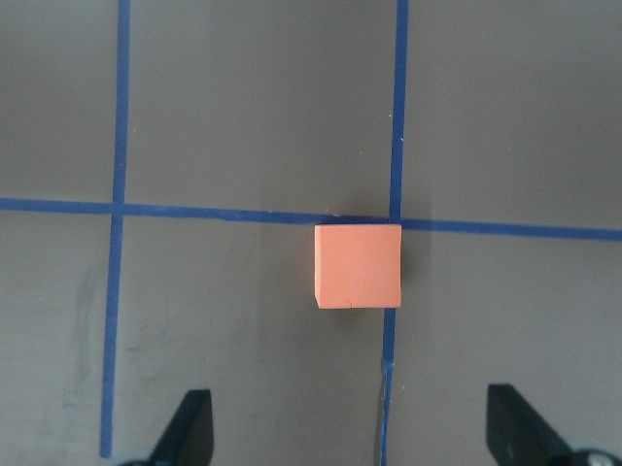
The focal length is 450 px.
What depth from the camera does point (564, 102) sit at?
1.278 ft

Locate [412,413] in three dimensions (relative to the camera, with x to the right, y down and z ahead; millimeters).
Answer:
(87, 155, 393)

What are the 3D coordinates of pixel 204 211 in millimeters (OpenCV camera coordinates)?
(-91, -20, 382)

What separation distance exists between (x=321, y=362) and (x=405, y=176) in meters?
0.18

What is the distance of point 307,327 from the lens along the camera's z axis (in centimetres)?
38.8

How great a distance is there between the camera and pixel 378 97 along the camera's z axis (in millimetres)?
384

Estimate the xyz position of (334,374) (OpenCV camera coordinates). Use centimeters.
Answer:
(1.9, 12.1, 39.0)

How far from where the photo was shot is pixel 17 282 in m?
0.38

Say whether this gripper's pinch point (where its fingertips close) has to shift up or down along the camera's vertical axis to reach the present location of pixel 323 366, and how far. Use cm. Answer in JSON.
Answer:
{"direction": "down", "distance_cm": 5.6}

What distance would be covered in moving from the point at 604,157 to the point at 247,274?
0.33m

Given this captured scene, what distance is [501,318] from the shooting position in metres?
0.39

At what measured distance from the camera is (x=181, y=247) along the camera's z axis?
382mm

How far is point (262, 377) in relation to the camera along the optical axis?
388 millimetres

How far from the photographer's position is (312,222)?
385 mm

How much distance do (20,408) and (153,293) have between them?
149 mm

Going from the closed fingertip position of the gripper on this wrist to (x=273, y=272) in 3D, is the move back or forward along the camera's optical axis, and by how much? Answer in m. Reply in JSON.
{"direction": "forward", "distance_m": 0.225}

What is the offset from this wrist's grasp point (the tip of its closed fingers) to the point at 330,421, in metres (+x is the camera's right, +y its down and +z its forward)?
(0.004, 0.104, 0.230)

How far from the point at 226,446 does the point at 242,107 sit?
29.0 cm

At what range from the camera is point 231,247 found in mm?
384

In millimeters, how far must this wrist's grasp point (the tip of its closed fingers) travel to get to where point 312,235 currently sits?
233

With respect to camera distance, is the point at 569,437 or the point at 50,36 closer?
the point at 50,36

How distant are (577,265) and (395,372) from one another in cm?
18.5

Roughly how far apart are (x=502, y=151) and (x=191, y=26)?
0.934ft
